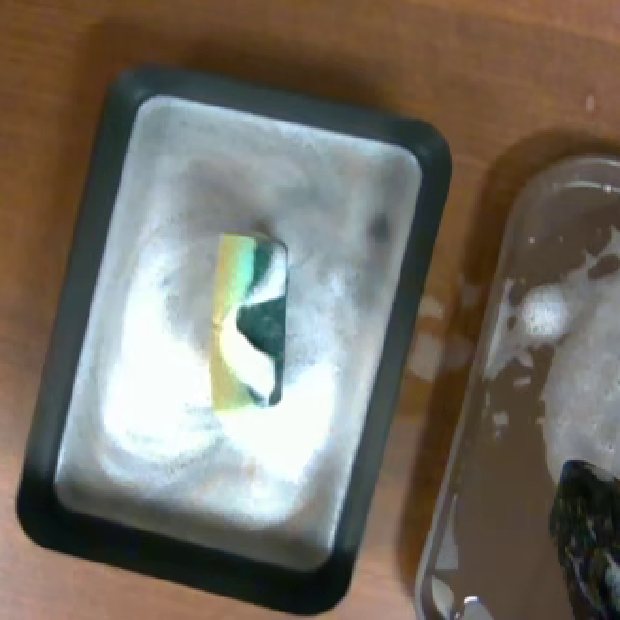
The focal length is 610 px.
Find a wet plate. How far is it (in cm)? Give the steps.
Position in the image: (264, 196)
Edges: (171, 578), (288, 95)
Apparent size = √((288 - 171)² + (578 - 95)²) = 497 px
Physical size ≈ 27.9 cm
Distance = focal length × physical size / apparent size = 610 × 27.9 / 497 = 34.2 cm
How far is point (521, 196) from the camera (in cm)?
34.6
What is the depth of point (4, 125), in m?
0.37
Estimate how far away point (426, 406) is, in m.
0.36
